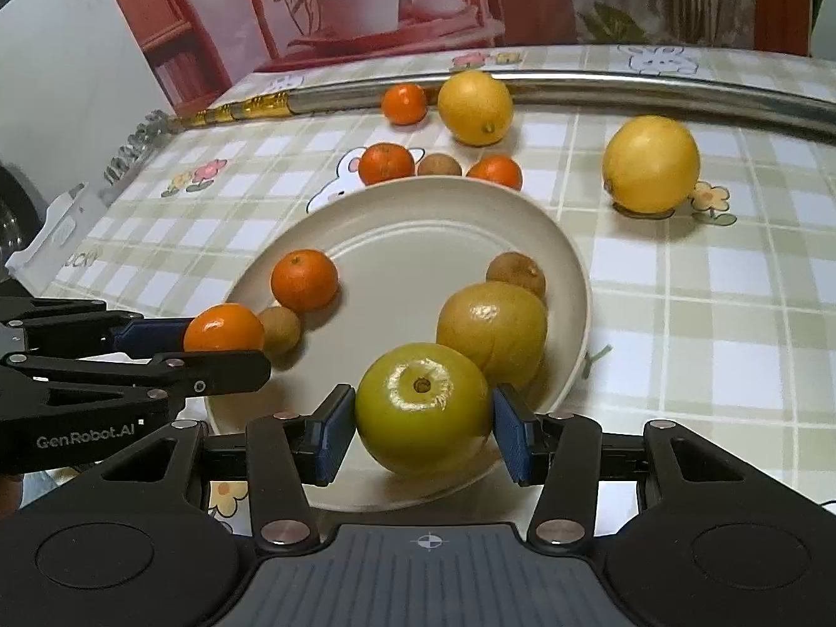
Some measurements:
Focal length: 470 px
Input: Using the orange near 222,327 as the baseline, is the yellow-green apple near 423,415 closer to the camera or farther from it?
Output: Closer.
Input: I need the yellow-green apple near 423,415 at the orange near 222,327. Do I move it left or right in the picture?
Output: Left.
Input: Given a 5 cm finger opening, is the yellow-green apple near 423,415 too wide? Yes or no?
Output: No.
